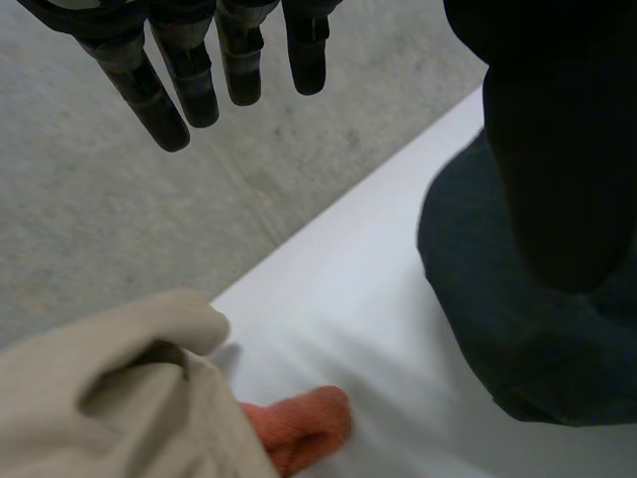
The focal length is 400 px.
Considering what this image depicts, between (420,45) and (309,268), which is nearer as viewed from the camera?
(309,268)

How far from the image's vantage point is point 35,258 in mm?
504

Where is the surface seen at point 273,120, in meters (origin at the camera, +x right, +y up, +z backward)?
(-0.071, 0.187, -0.627)

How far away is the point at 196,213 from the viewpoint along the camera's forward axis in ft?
1.930

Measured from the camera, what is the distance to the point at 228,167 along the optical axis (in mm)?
602

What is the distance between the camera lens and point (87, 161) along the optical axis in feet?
1.702

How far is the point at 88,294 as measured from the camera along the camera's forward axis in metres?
0.535

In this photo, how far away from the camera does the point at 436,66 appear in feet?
2.504

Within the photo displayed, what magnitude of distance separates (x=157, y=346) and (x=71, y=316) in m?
0.345

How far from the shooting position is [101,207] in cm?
53.2

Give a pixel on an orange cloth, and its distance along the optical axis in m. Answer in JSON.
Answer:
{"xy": [303, 425], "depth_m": 0.238}

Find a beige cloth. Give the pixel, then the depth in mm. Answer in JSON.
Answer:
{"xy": [107, 401], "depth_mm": 210}

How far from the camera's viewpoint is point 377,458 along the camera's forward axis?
8.80 inches

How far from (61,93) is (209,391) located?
445 mm

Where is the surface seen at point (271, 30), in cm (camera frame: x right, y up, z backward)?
(-7.2, 32.1, -60.9)

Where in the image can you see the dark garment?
(501, 319)

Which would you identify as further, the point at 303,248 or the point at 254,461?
the point at 303,248

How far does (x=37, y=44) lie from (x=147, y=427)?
50.7cm

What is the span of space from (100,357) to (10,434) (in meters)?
0.048

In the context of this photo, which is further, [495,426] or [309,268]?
[309,268]
